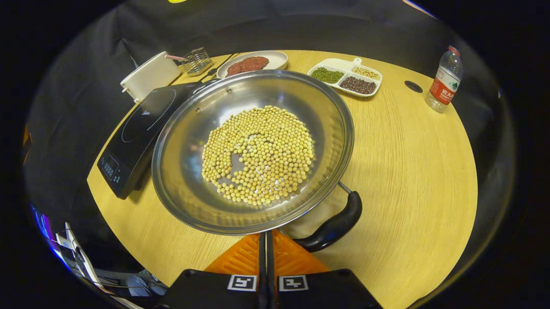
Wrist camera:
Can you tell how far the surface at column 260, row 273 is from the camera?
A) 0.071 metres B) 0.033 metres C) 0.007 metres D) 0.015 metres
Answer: A)
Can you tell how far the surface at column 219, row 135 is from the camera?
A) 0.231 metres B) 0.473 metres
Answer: A)
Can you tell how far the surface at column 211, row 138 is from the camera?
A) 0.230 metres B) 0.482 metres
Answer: A)
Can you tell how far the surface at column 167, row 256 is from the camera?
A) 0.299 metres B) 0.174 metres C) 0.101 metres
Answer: B)
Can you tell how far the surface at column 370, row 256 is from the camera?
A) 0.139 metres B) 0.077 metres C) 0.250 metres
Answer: A)
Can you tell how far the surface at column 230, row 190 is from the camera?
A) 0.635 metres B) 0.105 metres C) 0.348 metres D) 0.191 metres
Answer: D)
